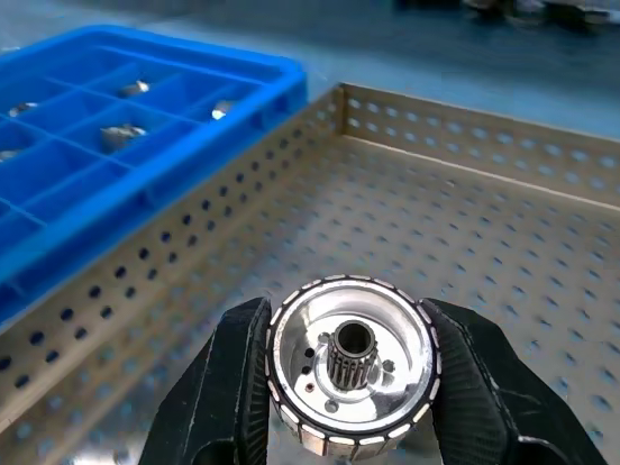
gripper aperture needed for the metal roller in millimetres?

Around 31 millimetres.

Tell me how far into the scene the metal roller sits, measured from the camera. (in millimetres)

Around 80 millimetres.

